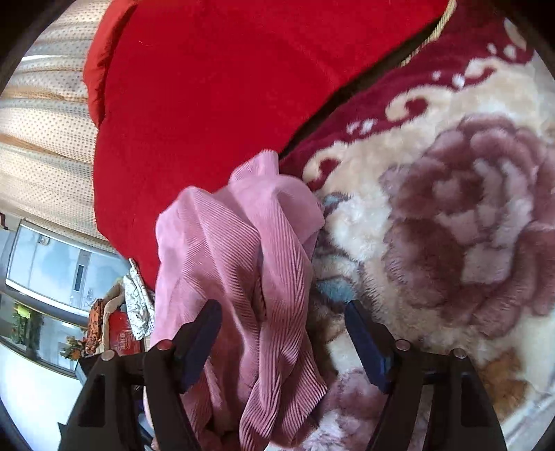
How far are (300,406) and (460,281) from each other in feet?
0.357

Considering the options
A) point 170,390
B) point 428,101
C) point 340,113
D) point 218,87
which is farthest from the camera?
point 218,87

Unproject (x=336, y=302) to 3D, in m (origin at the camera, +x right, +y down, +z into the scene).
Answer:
(0.036, 0.038, 0.132)

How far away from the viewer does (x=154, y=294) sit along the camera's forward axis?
0.816m

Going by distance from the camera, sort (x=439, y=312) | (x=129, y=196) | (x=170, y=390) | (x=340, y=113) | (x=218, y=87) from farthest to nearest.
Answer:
(x=129, y=196) > (x=218, y=87) > (x=340, y=113) > (x=439, y=312) > (x=170, y=390)

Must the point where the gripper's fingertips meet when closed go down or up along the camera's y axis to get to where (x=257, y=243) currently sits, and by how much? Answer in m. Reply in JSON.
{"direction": "up", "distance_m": 0.037}

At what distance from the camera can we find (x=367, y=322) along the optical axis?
86 millimetres

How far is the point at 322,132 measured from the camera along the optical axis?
0.682 feet

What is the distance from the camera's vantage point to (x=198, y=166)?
1.156 ft

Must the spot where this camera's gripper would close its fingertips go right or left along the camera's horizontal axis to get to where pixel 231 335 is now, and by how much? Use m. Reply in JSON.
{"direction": "left", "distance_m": 0.030}

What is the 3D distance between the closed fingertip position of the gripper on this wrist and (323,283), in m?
0.034

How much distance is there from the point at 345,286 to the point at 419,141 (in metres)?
0.111

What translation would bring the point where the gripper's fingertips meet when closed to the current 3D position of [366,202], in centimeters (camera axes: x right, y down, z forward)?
(5.7, -6.4, 0.4)

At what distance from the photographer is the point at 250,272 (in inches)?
4.91

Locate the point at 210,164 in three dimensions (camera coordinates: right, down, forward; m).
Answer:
(-0.124, -0.138, 0.338)

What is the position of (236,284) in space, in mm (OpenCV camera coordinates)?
(-26, 24, 120)

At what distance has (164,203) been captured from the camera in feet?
1.492

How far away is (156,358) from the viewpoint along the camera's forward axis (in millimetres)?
61

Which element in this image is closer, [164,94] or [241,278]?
[241,278]

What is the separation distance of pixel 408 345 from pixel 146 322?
978 mm

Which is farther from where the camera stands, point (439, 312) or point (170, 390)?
point (439, 312)

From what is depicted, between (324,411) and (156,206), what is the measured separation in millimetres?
545

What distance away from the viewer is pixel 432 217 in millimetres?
92

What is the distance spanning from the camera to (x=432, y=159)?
0.322 ft

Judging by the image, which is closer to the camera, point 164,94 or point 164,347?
point 164,347

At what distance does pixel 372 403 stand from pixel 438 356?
5.0 centimetres

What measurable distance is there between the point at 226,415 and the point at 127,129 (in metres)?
0.577
